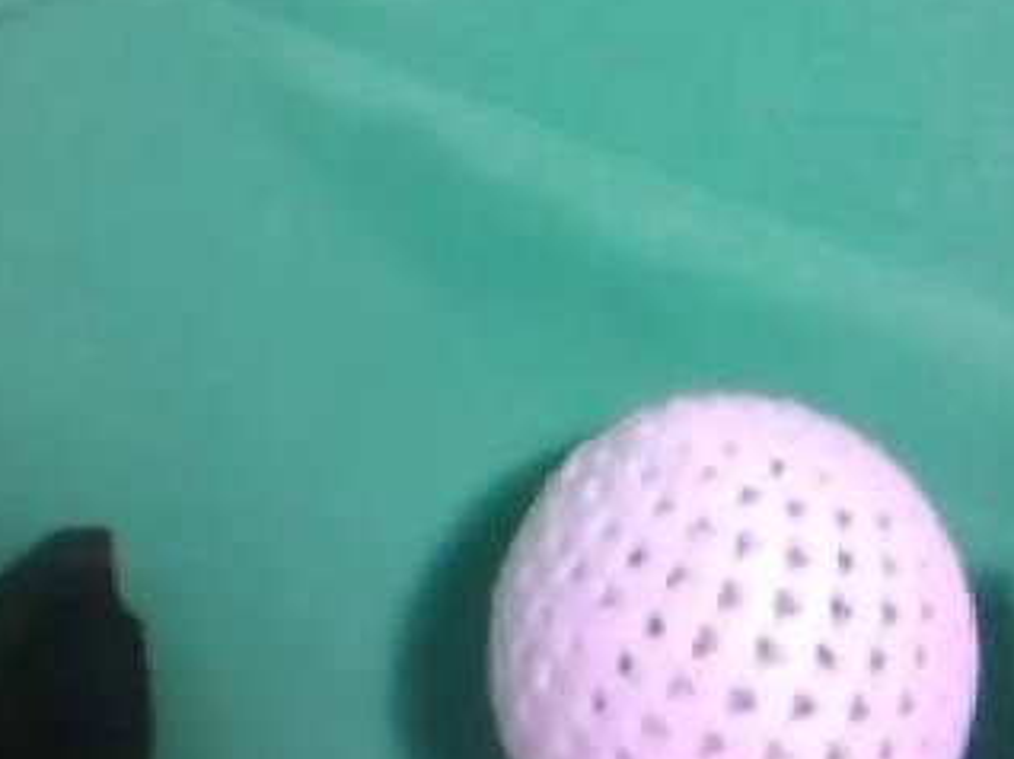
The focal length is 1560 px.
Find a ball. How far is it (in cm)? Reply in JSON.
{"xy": [734, 655], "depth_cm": 12.2}
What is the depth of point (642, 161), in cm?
16.7
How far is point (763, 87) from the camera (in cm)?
16.6
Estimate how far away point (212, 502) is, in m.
0.17
